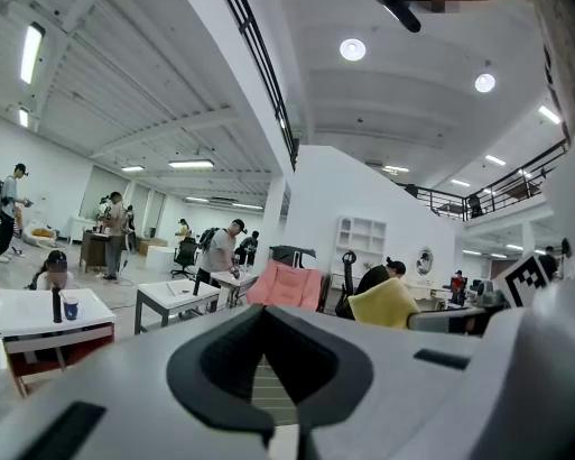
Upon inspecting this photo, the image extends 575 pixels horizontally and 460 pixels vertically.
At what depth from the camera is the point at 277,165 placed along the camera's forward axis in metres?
2.773

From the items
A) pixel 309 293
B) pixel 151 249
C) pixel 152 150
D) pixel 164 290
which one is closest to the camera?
pixel 164 290

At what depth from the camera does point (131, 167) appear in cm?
320.3

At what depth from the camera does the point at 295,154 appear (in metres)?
4.354

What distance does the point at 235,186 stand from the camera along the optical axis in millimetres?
4901

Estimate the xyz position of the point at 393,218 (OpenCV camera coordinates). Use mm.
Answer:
(2343, -239, 3466)

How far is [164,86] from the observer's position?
1.289m

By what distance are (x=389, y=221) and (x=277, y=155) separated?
274.1 cm

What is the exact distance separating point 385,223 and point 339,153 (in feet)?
6.634

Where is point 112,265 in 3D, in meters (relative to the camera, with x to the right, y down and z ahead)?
(-3.369, 0.751, 2.228)

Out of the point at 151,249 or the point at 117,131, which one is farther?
the point at 151,249

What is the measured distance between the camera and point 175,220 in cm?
521.1

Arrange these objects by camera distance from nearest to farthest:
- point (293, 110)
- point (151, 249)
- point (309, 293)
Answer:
1. point (309, 293)
2. point (151, 249)
3. point (293, 110)

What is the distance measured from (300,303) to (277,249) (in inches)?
39.77

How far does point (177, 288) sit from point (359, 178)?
4.027 metres

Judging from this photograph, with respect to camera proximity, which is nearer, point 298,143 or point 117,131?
point 117,131

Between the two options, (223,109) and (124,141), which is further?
(124,141)

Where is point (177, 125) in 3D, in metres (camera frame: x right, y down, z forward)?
(-1.581, -1.565, 1.899)

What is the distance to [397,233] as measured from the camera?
3394mm

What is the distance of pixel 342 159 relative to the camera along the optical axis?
3928mm

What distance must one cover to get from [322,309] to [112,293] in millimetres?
3716

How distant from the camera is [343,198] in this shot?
373.0 cm

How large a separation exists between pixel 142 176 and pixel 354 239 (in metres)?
6.385
